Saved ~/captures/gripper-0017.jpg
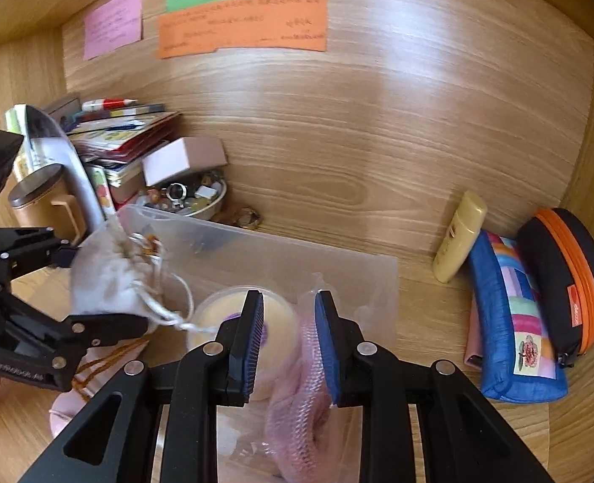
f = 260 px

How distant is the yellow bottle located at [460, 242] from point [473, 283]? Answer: 4.5 centimetres.
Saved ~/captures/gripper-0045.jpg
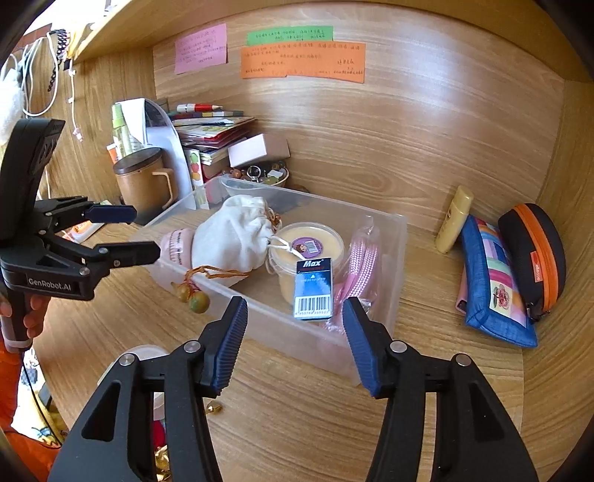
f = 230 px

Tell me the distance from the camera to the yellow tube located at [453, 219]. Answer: 26.3 centimetres.
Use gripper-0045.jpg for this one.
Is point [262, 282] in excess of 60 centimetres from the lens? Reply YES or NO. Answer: NO.
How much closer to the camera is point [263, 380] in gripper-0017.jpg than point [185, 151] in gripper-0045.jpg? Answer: 19.6 centimetres.
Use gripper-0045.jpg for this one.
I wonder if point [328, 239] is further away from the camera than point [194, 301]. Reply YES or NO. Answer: YES.
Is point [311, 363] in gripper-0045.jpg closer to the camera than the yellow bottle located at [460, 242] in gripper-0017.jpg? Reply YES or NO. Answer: YES.
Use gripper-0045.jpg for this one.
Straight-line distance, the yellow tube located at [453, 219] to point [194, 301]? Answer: 33.0 centimetres.
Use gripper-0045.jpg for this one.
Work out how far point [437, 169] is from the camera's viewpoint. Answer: 27.9 centimetres.
